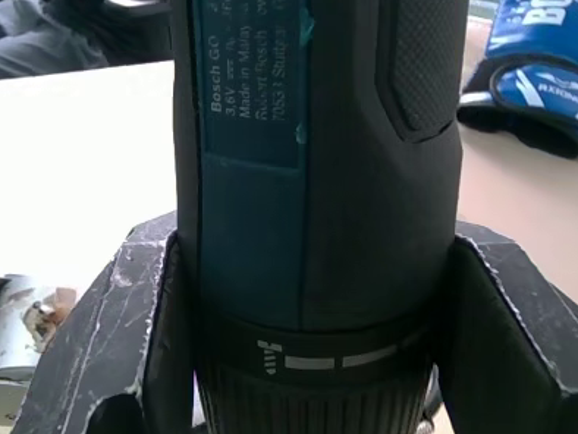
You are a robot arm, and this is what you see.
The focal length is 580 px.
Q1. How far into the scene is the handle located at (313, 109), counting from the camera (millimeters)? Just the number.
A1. 62

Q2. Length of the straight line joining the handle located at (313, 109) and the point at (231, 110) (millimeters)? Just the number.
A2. 9

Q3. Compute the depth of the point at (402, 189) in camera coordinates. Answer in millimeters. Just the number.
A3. 68

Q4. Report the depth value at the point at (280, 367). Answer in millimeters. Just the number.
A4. 78

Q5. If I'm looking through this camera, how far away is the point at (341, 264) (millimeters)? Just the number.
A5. 70

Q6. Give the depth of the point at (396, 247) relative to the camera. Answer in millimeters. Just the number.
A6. 71

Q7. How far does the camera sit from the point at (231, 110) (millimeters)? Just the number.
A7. 64

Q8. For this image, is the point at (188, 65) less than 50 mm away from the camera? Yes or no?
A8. No

